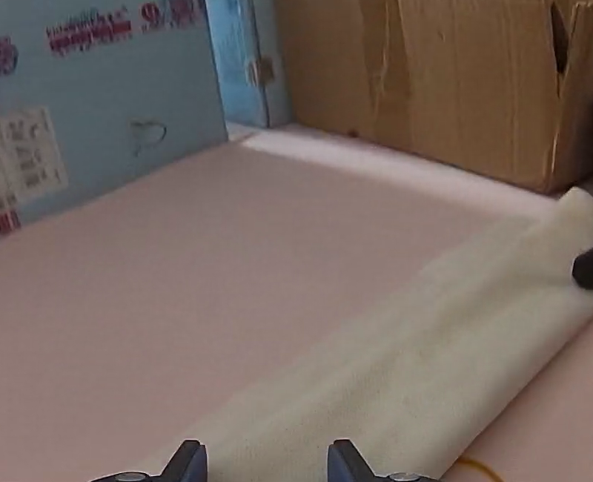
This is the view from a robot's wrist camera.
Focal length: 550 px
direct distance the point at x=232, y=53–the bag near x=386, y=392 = 0.471 metres.
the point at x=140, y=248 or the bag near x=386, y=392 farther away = The point at x=140, y=248.
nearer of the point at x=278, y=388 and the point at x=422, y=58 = The point at x=278, y=388.
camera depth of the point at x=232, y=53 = 0.568 metres.
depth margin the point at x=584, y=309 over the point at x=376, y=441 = 0.066 metres.
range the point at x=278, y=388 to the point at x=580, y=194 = 0.203 metres.
